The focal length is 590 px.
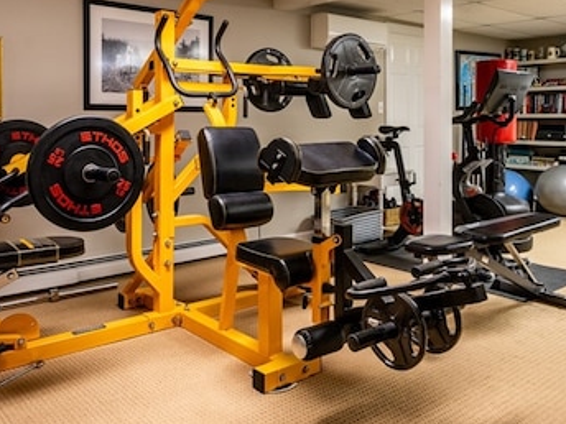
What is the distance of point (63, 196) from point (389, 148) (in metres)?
2.92

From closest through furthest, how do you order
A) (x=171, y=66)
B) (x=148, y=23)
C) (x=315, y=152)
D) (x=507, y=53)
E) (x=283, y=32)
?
(x=315, y=152) < (x=171, y=66) < (x=148, y=23) < (x=283, y=32) < (x=507, y=53)

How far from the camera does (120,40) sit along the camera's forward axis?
4.09m

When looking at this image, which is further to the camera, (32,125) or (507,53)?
(507,53)

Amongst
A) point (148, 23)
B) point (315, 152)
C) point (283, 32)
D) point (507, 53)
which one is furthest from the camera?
point (507, 53)

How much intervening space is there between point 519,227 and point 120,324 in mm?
2168

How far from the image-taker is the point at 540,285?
11.6ft

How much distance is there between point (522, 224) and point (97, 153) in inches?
91.6

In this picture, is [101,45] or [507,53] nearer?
[101,45]

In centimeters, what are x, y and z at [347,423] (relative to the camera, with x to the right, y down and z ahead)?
(24, 75, 217)

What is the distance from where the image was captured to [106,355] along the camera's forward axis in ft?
9.26

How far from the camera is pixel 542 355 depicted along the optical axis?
2740 mm

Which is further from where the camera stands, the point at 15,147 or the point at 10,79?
the point at 10,79

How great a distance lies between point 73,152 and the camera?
7.85 feet

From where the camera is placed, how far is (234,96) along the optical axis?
119 inches

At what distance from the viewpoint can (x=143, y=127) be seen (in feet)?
9.29

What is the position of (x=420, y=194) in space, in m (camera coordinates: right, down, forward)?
(1.44, -0.19, 6.12)

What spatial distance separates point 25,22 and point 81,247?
71.1 inches

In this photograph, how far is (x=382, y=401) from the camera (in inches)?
91.7

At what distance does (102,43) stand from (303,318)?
2309 mm

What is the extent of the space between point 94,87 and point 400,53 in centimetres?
319

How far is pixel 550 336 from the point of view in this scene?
9.78ft

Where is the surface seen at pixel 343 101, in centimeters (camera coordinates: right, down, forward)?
(30, -56, 290)
